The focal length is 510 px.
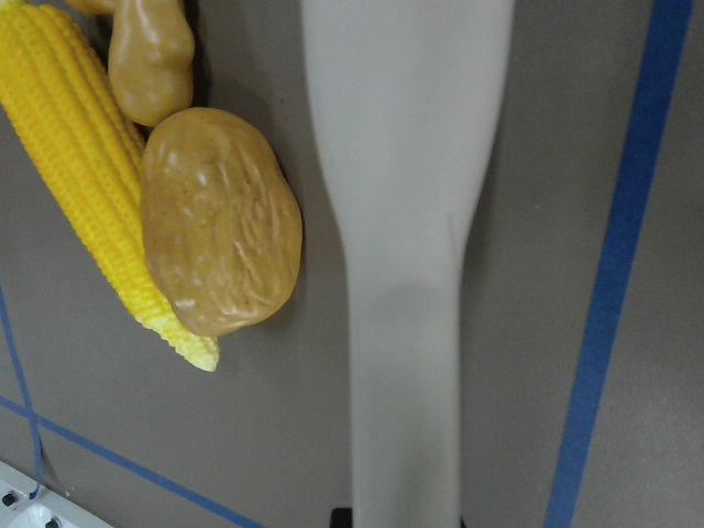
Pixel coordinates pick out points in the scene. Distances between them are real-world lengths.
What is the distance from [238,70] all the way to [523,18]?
0.119 m

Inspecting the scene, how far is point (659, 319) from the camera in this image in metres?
0.174

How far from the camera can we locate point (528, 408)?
208 millimetres

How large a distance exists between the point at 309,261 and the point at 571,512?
15.6cm

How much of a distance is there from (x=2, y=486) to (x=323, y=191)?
17.82 inches

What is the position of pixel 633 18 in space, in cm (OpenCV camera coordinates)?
(8.3, -7.3, 15.0)

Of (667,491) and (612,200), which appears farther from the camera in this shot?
(667,491)

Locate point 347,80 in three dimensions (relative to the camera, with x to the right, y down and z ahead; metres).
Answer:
(-0.002, -0.050, 0.140)

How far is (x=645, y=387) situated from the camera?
0.183 meters

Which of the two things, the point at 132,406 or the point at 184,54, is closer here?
the point at 184,54

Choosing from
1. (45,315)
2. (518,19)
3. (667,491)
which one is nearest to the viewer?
(518,19)

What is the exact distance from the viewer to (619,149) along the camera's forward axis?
6.42 inches

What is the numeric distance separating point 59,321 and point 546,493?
0.321m

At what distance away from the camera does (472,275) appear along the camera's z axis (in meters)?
0.200

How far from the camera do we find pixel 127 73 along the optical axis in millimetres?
205

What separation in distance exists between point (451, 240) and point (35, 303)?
32.9 cm

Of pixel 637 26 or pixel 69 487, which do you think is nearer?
pixel 637 26

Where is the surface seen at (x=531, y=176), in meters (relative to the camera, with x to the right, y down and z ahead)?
(0.062, -0.030, 0.178)

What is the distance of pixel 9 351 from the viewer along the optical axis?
40.1 centimetres

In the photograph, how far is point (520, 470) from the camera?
0.219 m

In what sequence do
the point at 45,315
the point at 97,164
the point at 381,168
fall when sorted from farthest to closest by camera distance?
the point at 45,315 > the point at 97,164 > the point at 381,168

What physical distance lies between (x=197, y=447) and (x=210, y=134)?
0.717 feet

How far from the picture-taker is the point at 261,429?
29.0cm
